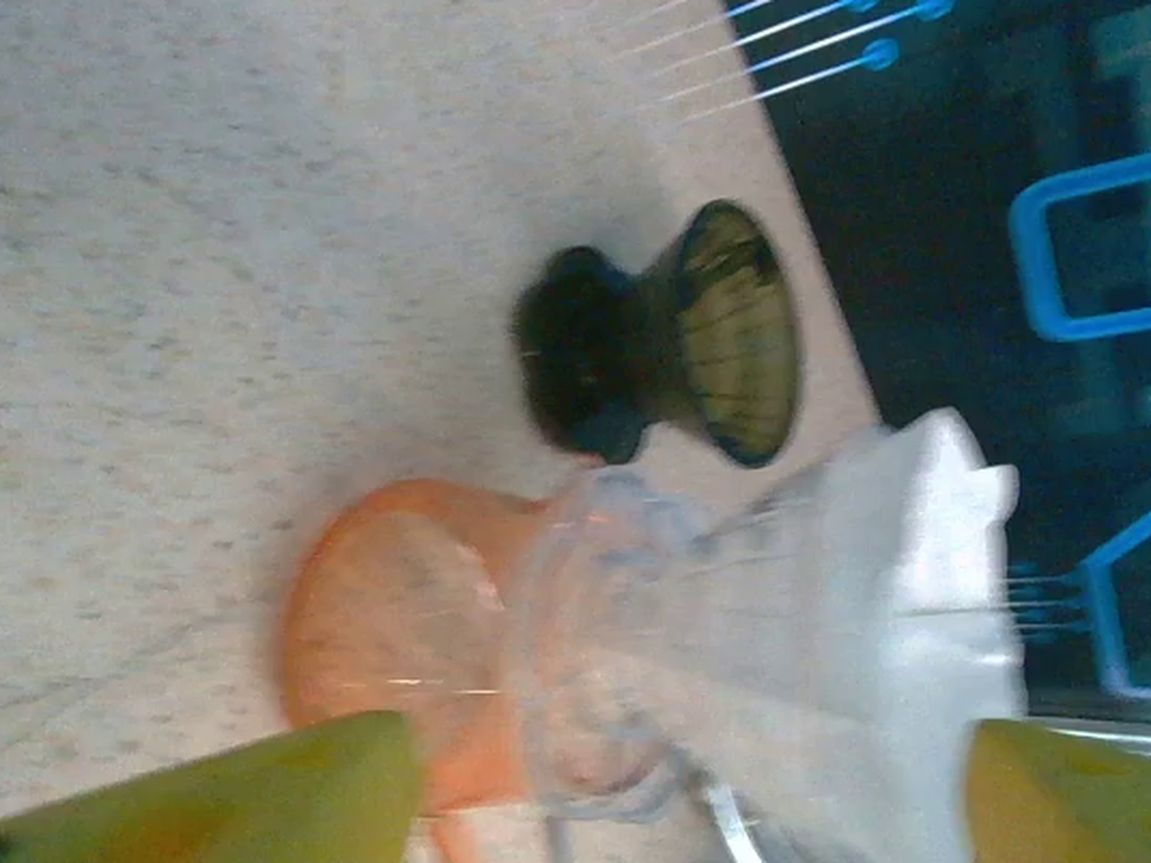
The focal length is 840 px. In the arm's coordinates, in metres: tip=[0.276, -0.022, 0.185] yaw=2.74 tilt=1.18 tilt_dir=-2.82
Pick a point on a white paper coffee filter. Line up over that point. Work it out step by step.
White paper coffee filter: pixel (891, 605)
Going straight down, the gripper lands: left of the image
Error right in the image: about 0.064 m
Error up in the image: about 0.018 m
Image right, in the arm's axes = (cos(yaw), sin(yaw)) = (cos(2.74), sin(2.74)) = (-0.920, 0.391)
Image up, in the arm's axes = (-sin(yaw), cos(yaw)) = (-0.391, -0.920)
Move = error right * image right + error up * image up = 0.064 * (-0.920, 0.391) + 0.018 * (-0.391, -0.920) = (-0.066, 0.008) m
New position = tip + move = (0.276, -0.022) + (-0.066, 0.008) = (0.210, -0.014) m
Distance to move = sqrt((-0.066)^2 + 0.008^2) = 0.066 m
Already lined up (within 0.02 m)? 0.066 >= 0.02, so no
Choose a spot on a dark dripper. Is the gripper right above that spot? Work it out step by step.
Dark dripper: pixel (676, 336)
Going straight down, the gripper lands: left of the image
Error right in the image: about 0.164 m
Error up in the image: about 0.113 m
Image right, in the arm's axes = (cos(yaw), sin(yaw)) = (cos(2.74), sin(2.74)) = (-0.920, 0.391)
Image up, in the arm's axes = (-sin(yaw), cos(yaw)) = (-0.391, -0.920)
Move = error right * image right + error up * image up = 0.164 * (-0.920, 0.391) + 0.113 * (-0.391, -0.920) = (-0.195, -0.040) m
New position = tip + move = (0.276, -0.022) + (-0.195, -0.040) = (0.081, -0.062) m
Distance to move = sqrt((-0.195)^2 + (-0.040)^2) = 0.199 m
Lined up (within 0.02 m)? 0.199 >= 0.02, so no
